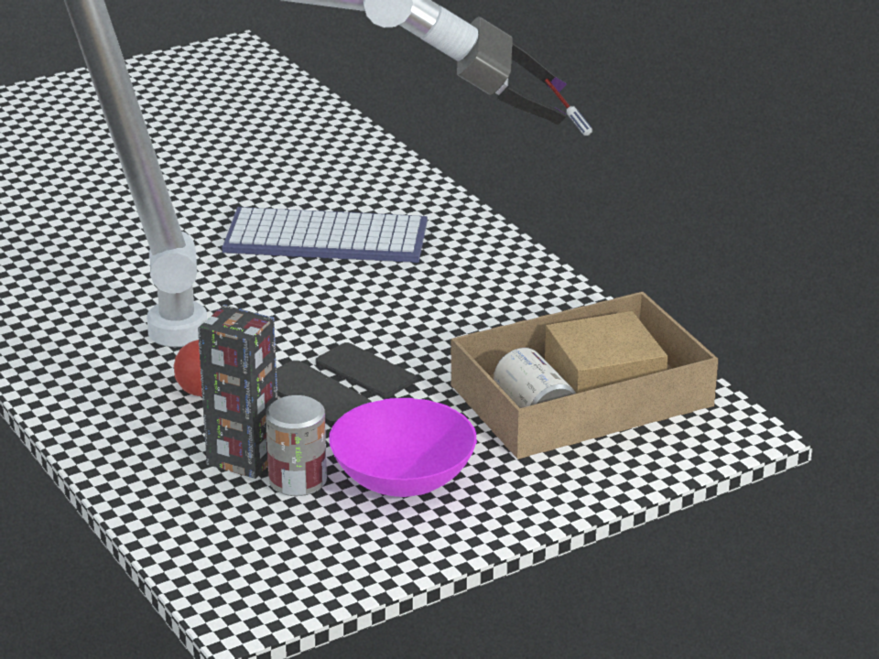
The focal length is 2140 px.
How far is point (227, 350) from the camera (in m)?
2.670
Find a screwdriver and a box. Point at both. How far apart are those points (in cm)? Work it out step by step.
Screwdriver: pixel (572, 113), depth ~ 295.4 cm
Box: pixel (602, 351), depth ~ 288.0 cm
Difference in the image plane ~ 32.9 cm
Depth difference = 295.4 - 288.0 = 7.4 cm
Total distance = sqrt(difference in the image plane**2 + depth difference**2) = sqrt(32.9**2 + 7.4**2) = 33.7 cm
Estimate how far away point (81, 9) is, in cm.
277.5
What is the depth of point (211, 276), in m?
3.208
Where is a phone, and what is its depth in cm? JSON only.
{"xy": [319, 389], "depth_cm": 292.3}
